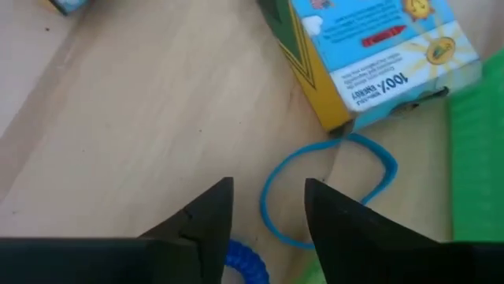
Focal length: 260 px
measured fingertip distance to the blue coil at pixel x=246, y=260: 3.3 cm.
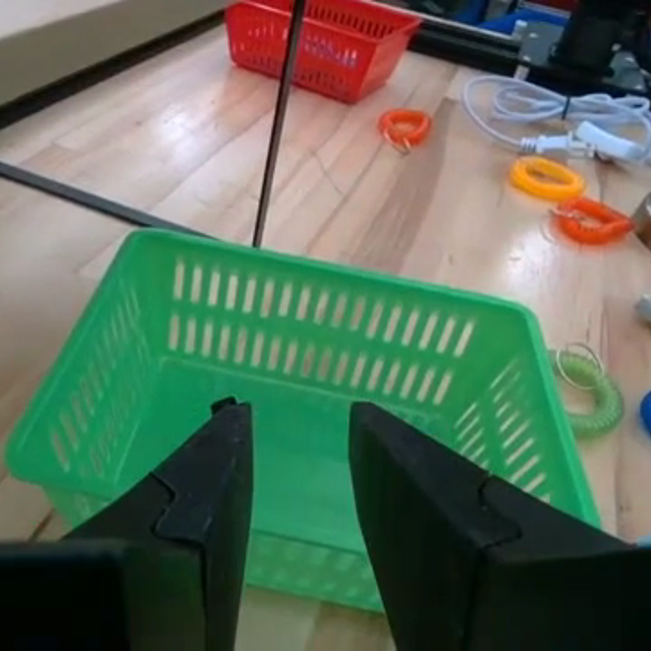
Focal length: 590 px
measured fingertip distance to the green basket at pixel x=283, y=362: 13.7 cm.
